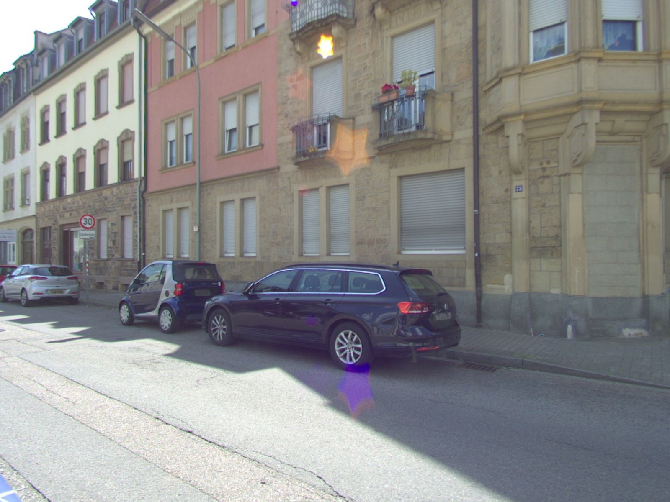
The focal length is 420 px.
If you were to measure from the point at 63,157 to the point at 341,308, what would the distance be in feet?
72.1

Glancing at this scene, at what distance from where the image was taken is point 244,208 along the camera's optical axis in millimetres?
13372

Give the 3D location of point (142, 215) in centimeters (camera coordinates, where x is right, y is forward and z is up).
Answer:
(-788, 1650, 141)

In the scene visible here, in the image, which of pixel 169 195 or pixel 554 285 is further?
pixel 169 195

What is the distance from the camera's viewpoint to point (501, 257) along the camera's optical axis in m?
8.69

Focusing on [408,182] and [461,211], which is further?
[408,182]

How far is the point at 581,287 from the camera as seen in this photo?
7.88 meters

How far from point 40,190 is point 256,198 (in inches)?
714

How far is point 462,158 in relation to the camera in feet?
30.1

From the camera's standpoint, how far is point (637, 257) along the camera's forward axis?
8073mm

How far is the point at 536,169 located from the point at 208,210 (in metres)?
10.1

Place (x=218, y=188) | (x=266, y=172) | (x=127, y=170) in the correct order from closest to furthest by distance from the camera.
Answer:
(x=266, y=172), (x=218, y=188), (x=127, y=170)

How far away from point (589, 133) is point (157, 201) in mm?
14120

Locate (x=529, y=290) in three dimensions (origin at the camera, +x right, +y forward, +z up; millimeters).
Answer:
(3720, 8343, -728)

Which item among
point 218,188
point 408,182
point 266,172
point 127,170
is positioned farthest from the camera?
point 127,170

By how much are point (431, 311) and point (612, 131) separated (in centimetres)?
540

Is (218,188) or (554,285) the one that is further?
(218,188)

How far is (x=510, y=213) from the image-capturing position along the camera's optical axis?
8.57 meters

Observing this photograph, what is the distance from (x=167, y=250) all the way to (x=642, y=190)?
14418mm

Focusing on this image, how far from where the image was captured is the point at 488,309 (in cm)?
877

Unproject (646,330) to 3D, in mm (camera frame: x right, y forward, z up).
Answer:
(5566, 7957, -1387)

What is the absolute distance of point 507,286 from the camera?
28.4 ft

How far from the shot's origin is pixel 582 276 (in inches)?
311
